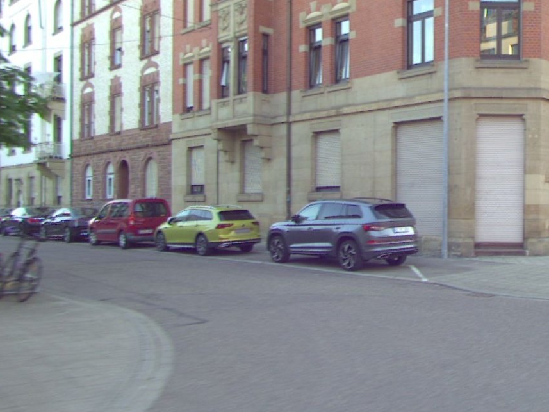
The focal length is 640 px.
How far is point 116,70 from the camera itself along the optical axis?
113 ft

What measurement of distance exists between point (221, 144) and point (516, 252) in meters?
12.6

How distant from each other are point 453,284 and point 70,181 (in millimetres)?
31127

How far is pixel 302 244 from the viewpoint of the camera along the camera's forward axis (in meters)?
16.4

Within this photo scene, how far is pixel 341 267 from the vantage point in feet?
50.2

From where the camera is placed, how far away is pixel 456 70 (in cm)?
1703

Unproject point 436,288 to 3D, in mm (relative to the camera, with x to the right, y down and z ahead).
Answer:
(3106, 1516, 11890)

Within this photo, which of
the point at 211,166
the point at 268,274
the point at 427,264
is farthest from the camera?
the point at 211,166

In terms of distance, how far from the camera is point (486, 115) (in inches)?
670

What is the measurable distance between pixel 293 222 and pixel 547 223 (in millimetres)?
7025

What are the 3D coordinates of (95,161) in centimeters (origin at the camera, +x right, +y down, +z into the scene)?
(-951, -235, 3646)

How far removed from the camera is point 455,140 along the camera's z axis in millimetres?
17041

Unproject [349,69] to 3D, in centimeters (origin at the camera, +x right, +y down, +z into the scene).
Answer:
(244, -427, 2055)

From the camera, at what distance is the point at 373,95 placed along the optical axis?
19.6 m

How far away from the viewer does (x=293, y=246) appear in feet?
54.7

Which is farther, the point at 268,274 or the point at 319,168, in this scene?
the point at 319,168

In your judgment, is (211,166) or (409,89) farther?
(211,166)

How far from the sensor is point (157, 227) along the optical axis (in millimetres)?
22496

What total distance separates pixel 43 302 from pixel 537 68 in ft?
43.7

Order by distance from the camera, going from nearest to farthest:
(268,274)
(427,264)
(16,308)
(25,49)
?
(16,308), (268,274), (427,264), (25,49)

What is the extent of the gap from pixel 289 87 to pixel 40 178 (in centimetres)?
2528

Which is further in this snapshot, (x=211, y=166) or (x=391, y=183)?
(x=211, y=166)

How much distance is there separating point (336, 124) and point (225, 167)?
21.5ft
